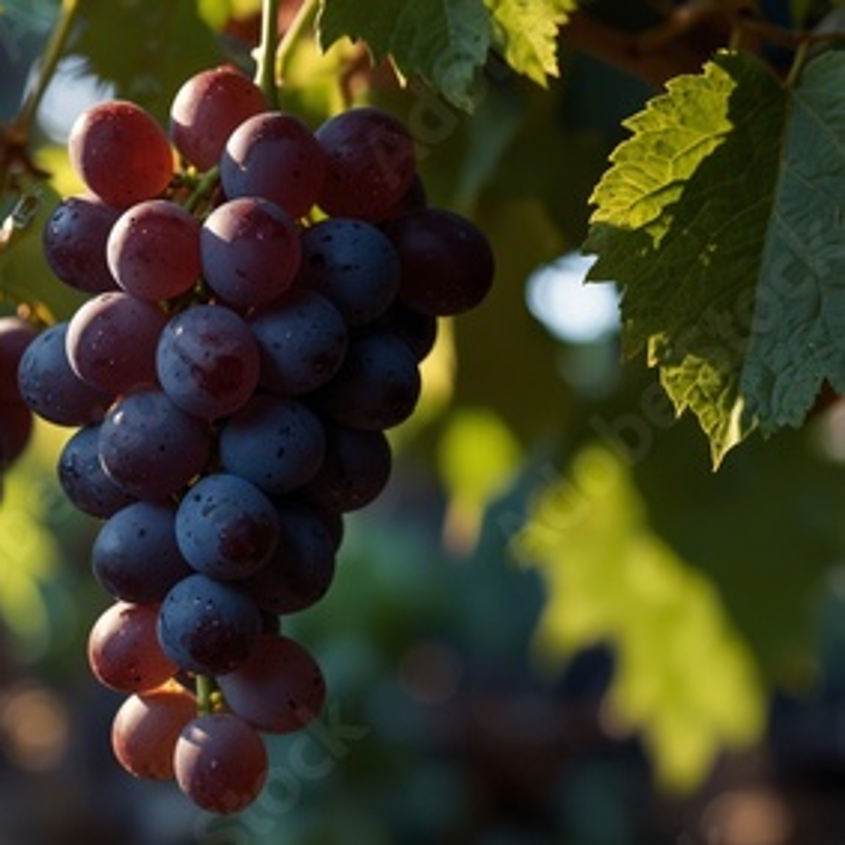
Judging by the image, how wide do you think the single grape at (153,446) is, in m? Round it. I'd estimate 0.02 meters.
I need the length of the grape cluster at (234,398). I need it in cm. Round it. I make the grape cluster at (234,398) about 12 centimeters.
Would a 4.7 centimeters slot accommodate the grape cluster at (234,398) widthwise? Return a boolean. false
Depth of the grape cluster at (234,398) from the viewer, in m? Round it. 0.47 meters.
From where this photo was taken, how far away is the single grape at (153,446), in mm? It's 475 millimeters away.
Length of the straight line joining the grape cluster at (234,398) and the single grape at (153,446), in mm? The distance is about 16 millimeters.
